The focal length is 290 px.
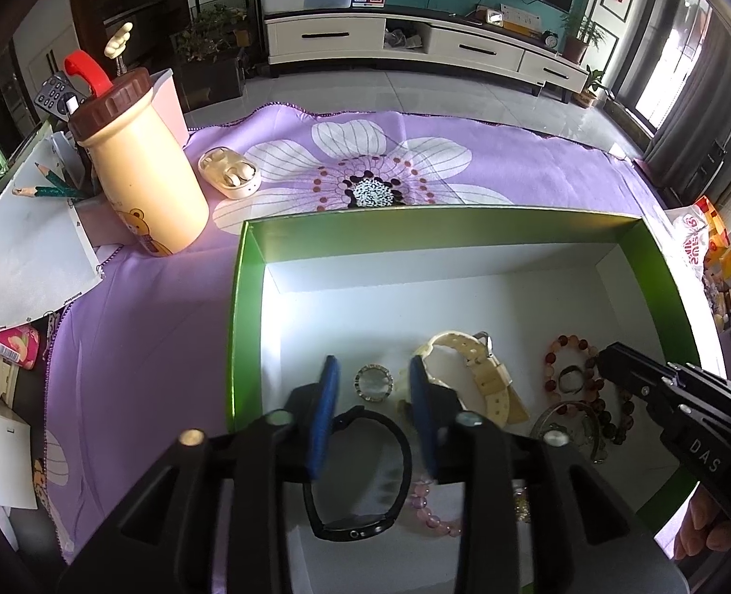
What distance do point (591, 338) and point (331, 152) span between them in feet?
0.918

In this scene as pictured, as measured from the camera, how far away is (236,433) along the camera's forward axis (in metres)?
0.081

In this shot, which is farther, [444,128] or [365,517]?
[444,128]

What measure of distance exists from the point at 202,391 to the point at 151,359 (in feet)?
0.161

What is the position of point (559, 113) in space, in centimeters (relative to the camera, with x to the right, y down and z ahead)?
(125.4, -118.7, 131.4)

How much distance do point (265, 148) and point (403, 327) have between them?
219mm

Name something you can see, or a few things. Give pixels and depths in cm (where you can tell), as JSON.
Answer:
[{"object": "green box", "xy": [239, 292], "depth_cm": 10.8}, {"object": "brown cap", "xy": [111, 105]}, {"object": "metal bangle", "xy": [564, 416]}, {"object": "thin dark ring", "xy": [571, 379]}, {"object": "white earbud case", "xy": [229, 175], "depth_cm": 21.1}, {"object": "black band", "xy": [358, 469]}]

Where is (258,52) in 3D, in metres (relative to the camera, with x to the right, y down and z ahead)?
(-0.582, -1.293, 1.082)

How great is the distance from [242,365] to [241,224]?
0.473 ft

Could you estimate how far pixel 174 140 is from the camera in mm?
153

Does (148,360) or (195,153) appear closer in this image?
(148,360)

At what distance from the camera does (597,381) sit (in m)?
0.154

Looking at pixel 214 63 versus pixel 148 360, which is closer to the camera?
pixel 148 360

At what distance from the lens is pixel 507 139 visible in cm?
28.9

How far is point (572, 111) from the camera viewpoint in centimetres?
138.3

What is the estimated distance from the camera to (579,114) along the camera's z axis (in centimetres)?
138.1

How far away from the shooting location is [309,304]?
179 mm

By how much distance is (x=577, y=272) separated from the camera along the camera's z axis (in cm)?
20.1
